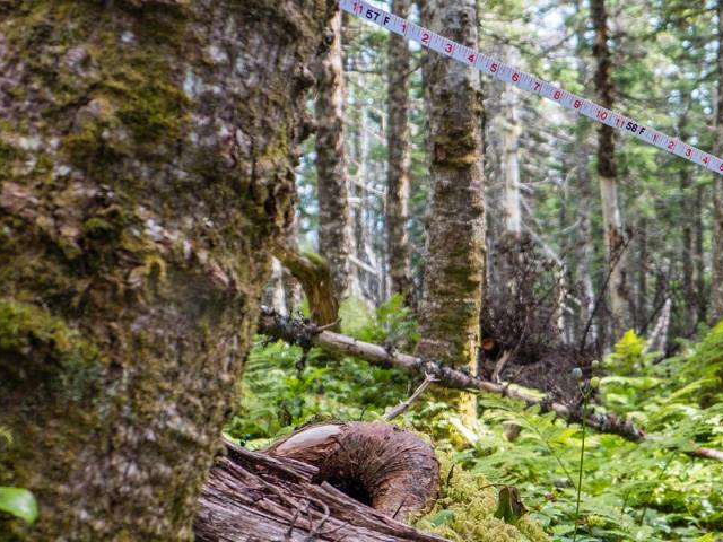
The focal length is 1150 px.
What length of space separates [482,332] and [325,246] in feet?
15.4

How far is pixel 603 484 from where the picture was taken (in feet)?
13.6

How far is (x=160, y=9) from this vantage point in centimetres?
183

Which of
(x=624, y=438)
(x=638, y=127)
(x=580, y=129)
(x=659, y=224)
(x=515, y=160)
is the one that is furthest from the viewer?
(x=659, y=224)

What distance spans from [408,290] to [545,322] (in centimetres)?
258

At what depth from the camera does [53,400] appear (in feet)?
5.62

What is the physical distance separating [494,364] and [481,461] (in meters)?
4.33

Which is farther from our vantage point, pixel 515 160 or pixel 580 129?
pixel 580 129

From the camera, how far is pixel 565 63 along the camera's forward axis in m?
27.3

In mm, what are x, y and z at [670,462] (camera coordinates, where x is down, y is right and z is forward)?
(782, 1247, 4554)

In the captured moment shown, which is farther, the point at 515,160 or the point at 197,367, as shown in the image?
the point at 515,160

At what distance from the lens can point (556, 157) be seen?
37.9 meters

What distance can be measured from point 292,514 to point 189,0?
1213 millimetres

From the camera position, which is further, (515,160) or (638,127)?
(515,160)

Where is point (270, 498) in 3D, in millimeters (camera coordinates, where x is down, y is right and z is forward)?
(503, -191, 2644)

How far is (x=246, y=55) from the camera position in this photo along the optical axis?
187 centimetres

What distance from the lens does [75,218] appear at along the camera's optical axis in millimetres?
1740

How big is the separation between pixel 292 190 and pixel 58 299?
0.41 m

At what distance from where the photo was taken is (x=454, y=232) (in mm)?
6949

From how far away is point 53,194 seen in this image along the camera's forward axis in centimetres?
175

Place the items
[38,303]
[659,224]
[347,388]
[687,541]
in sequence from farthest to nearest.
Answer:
[659,224] → [347,388] → [687,541] → [38,303]

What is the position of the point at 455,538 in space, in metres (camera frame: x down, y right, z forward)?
(0.68, 0.24, 2.96)

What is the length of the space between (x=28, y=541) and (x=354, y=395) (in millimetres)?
5503
